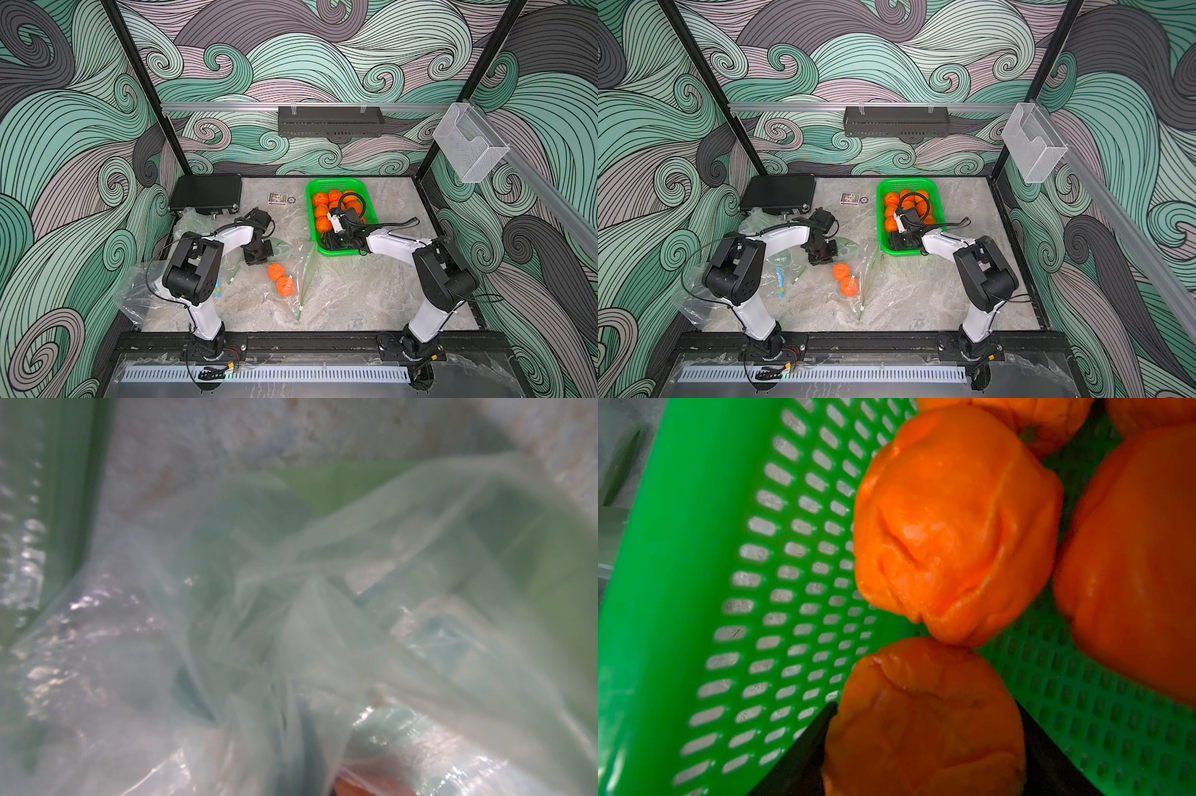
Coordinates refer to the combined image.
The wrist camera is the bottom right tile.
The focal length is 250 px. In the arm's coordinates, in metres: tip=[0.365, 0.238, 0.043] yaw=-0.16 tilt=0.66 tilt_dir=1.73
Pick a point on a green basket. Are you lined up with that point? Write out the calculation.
Green basket: pixel (670, 590)
Spot straight below the gripper: (918, 714)
Gap right in the image ≈ -0.053 m
Gap up in the image ≈ 0.040 m
Image right, in the arm's axes = (cos(yaw), sin(yaw)) = (cos(-0.16), sin(-0.16)) = (0.987, -0.159)
Image up, in the arm's axes = (-sin(yaw), cos(yaw)) = (0.159, 0.987)
Move = gap right * image right + gap up * image up = -0.053 * (0.987, -0.159) + 0.040 * (0.159, 0.987) = (-0.046, 0.048) m
Target = tip + move = (0.365, 0.238) + (-0.046, 0.048) = (0.319, 0.286) m
Distance to move = sqrt((-0.046)^2 + 0.048^2) = 0.066 m
Lined up (within 0.02 m)? 0.066 >= 0.02, so no
